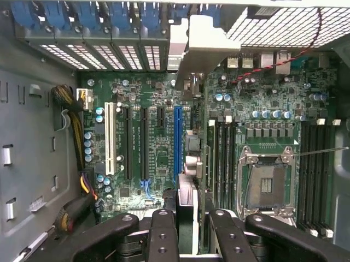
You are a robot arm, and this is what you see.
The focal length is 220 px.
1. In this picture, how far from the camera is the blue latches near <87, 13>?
roughly 0.138 meters
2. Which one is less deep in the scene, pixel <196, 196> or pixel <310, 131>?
pixel <196, 196>
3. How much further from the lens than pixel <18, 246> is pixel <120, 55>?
roughly 0.039 meters
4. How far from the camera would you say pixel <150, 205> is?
roughly 0.270 meters
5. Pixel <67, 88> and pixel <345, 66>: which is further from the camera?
pixel <345, 66>
